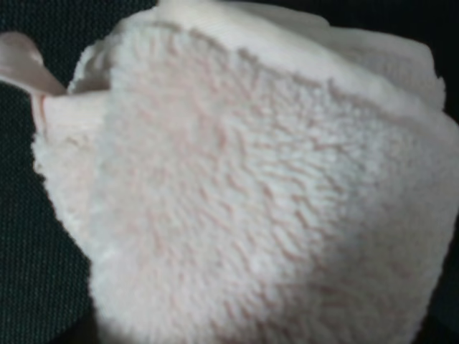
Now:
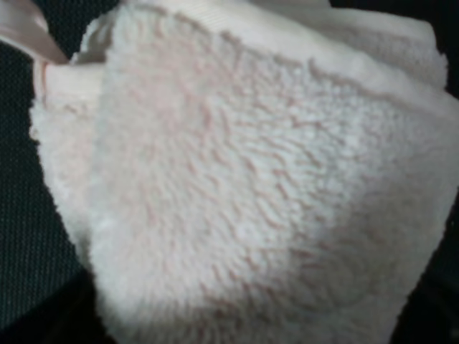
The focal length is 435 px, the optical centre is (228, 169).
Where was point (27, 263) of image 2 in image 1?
[27, 281]
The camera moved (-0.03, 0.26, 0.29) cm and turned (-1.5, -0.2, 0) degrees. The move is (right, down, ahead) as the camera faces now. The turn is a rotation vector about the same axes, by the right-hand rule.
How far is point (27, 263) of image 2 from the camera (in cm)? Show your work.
Same point in image 1: (27, 281)
Lens distortion: small
Without the rotation = (27, 281) rotated by (1.5, 0.2, 0) degrees = (30, 269)
Disparity in y = 269 - 263 = 6 px, too small to triangulate
Depth by eye ≈ 16.3 cm
